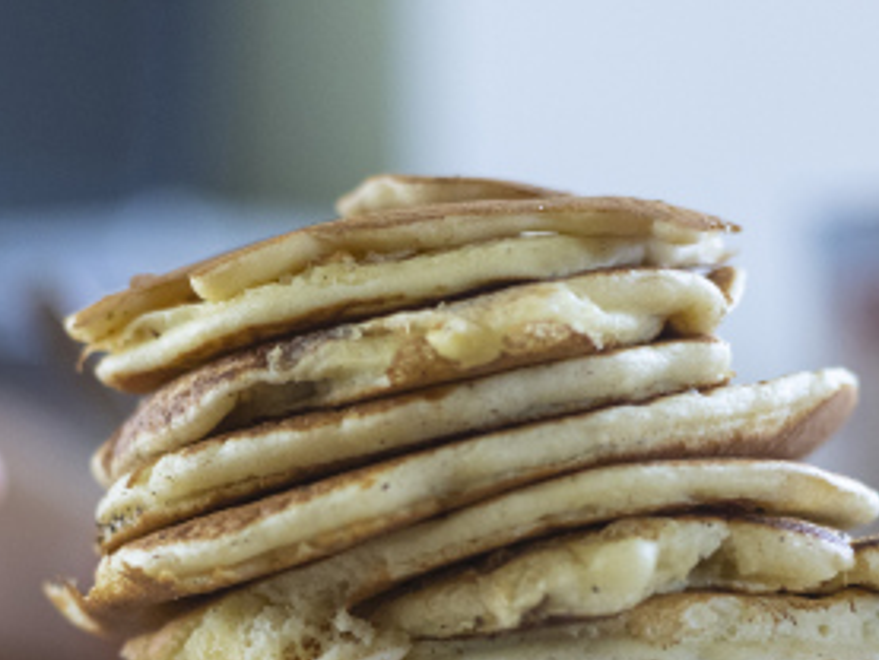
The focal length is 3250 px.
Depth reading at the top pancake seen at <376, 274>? approx. 0.417 m
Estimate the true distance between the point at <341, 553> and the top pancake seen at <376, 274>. approx. 0.036 m
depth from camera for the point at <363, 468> approx. 0.409 m
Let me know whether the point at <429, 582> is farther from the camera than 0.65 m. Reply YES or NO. NO
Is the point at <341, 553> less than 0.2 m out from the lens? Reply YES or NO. NO
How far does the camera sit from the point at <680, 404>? approx. 0.414 m
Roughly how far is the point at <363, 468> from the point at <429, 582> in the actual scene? approx. 0.019 m
